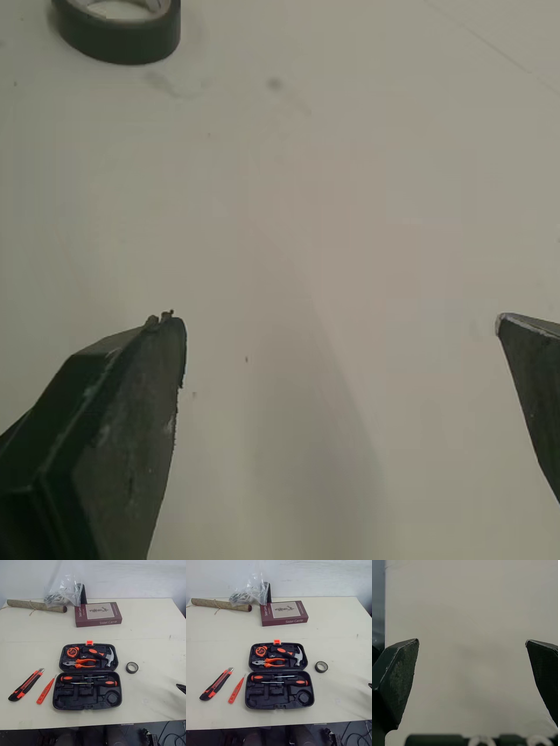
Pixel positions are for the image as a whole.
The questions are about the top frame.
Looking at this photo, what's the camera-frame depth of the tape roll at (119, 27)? The tape roll at (119, 27) has a depth from the camera of 19.1 cm.
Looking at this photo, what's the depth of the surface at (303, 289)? The surface at (303, 289) has a depth from the camera of 16.5 cm.
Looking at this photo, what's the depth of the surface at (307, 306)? The surface at (307, 306) has a depth from the camera of 16.2 cm.
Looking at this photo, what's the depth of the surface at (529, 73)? The surface at (529, 73) has a depth from the camera of 27.7 cm.
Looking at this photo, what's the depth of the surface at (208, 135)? The surface at (208, 135) has a depth from the camera of 19.5 cm.
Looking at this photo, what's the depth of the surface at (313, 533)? The surface at (313, 533) has a depth from the camera of 12.6 cm.
